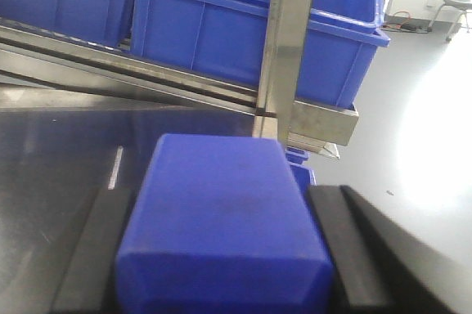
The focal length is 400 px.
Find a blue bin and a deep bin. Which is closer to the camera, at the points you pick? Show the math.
Blue bin: at (222, 239), depth ≈ 8.0 cm
Deep bin: at (207, 33), depth ≈ 76.2 cm
Compare the depths: 8.0 < 76.2
Closer to the camera: blue bin
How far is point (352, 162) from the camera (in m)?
2.26
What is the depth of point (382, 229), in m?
0.09
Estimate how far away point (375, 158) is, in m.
2.32
